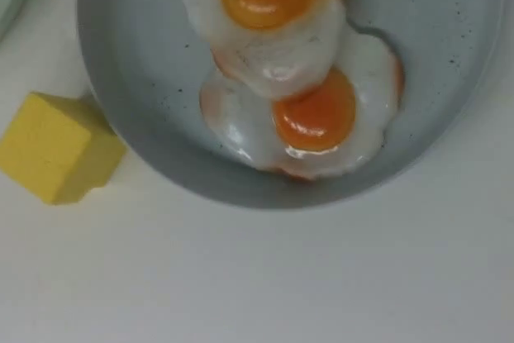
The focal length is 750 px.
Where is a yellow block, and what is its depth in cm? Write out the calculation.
Pixel: (61, 150)
Opposite edges: (13, 120), (108, 179)
Span in pixels = √((108 - 13)² + (179 - 120)²) = 112 px
Actual span ≈ 4.7 cm
Depth = focal length × actual span / span in pixels = 750 × 4.7 / 112 = 31.5 cm
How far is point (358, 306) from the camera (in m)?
0.31
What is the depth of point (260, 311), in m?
0.32
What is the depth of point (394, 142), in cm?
31.1
